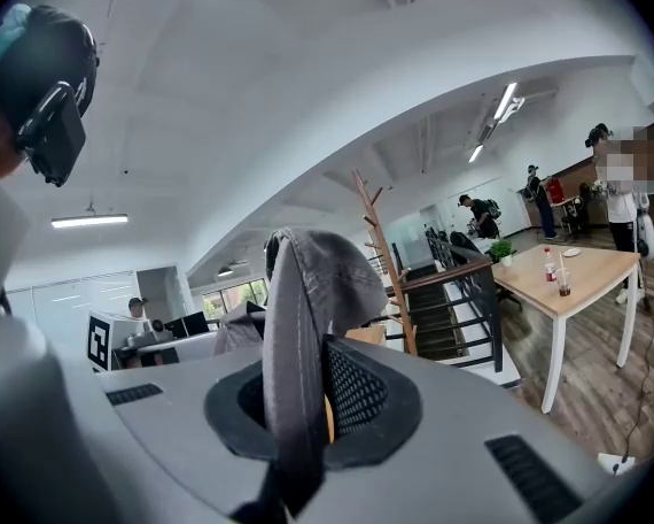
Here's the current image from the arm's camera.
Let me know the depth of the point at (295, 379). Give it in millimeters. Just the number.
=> 66
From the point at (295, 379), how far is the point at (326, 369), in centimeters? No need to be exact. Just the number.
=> 3
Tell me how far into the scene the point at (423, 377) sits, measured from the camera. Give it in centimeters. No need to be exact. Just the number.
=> 6
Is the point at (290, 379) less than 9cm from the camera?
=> Yes
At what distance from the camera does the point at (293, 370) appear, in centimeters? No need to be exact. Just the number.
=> 7
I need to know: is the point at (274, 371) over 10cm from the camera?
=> No
